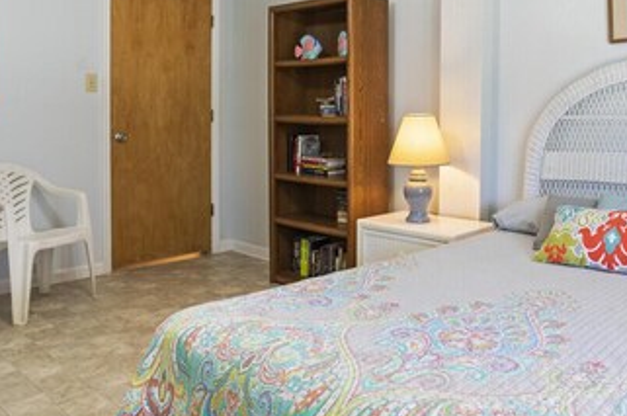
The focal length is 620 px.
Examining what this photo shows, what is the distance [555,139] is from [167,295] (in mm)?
2564

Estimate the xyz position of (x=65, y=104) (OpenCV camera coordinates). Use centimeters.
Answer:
(-166, -72, 439)

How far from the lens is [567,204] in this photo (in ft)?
8.53

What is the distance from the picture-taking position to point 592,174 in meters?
2.87

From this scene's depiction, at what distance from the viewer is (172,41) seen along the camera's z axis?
480 cm

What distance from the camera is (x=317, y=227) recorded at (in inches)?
159

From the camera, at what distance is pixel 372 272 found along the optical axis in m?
2.23

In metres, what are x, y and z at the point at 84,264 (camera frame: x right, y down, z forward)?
(-1.57, 0.37, 4.66)

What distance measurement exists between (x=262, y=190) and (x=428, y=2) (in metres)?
2.06

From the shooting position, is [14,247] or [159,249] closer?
[14,247]

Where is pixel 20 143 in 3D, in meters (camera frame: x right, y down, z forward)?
(-1.87, -0.44, 4.26)

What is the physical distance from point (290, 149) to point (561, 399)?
338 centimetres

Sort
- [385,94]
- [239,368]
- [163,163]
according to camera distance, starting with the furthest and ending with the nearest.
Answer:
[163,163]
[385,94]
[239,368]

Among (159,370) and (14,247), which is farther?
(14,247)

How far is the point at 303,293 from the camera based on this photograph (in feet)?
6.49

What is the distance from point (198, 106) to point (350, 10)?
1.86m

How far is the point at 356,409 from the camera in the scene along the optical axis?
50.3 inches

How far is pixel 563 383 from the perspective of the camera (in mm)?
1283

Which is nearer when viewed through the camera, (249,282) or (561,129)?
(561,129)

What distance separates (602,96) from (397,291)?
1.62 m

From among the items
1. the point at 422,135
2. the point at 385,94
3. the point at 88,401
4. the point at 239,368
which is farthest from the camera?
the point at 385,94

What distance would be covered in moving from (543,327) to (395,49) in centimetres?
257

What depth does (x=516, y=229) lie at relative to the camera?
2.94 m
